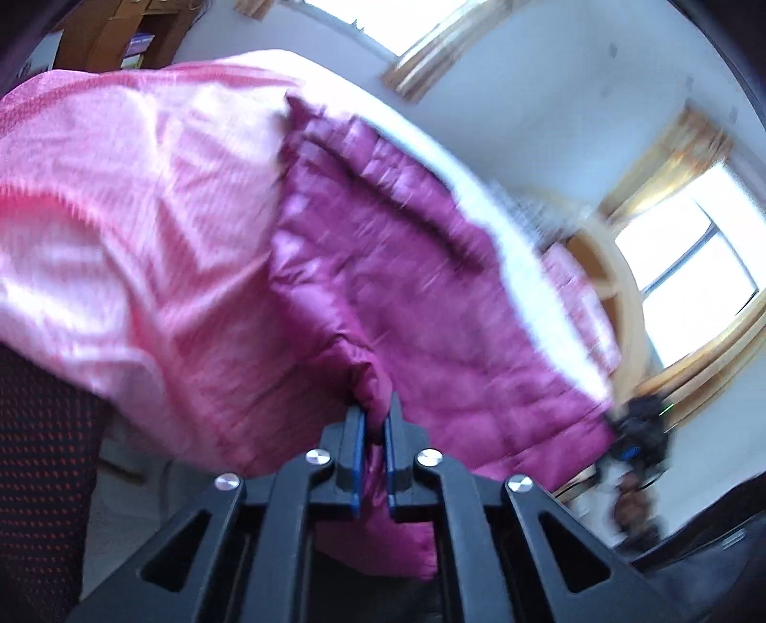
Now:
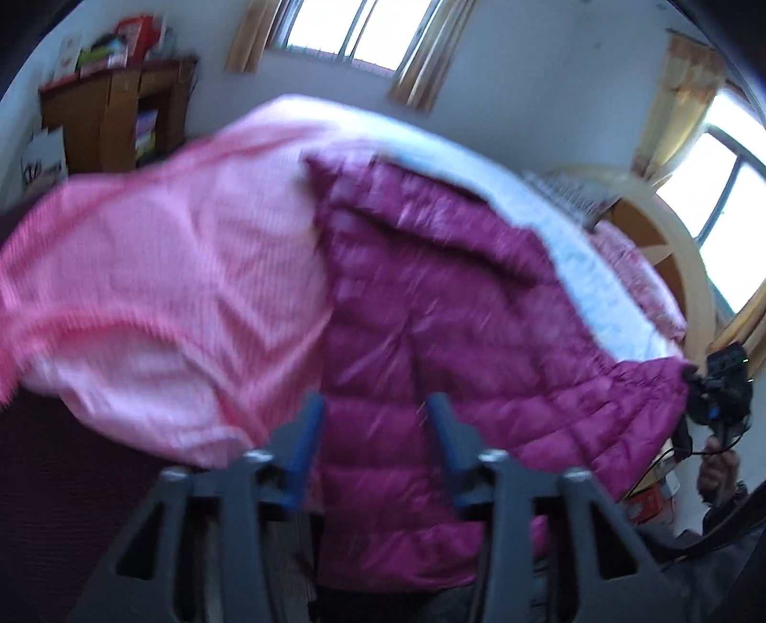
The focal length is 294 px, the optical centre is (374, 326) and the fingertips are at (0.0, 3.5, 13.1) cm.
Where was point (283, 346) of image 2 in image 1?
[218, 272]
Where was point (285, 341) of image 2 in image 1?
[221, 267]
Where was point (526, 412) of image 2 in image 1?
[461, 382]
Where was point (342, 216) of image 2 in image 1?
[311, 146]
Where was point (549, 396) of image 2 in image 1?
[484, 374]
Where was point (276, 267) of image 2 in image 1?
[231, 189]
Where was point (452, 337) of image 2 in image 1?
[395, 286]
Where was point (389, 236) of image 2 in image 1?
[350, 181]
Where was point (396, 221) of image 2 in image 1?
[360, 171]
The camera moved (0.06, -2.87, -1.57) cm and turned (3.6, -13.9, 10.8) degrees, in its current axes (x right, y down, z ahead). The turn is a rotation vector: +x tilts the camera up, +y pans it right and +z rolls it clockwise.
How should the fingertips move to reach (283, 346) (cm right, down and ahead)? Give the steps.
In image 1: (218, 272)
Lens distortion: too large to triangulate
Depth by eye: about 16.3 cm
Right of the camera: about -5.2 cm
Down from the camera: about 1.1 cm
Offset = (right, down, depth) - fingertips = (-5.2, 1.1, 16.3) - (0.0, 3.5, 13.1) = (-5.2, -2.4, 3.2) cm
Between the fingers? no
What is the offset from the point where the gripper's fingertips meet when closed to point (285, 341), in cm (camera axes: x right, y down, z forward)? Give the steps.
In image 1: (221, 267)
Lens distortion: too large to triangulate
Depth by eye: about 16.5 cm
Right of the camera: about -5.2 cm
Down from the camera: about 0.9 cm
Offset = (right, down, depth) - fingertips = (-5.2, 0.9, 16.5) - (0.0, 3.5, 13.1) = (-5.2, -2.6, 3.4) cm
Between the fingers? no
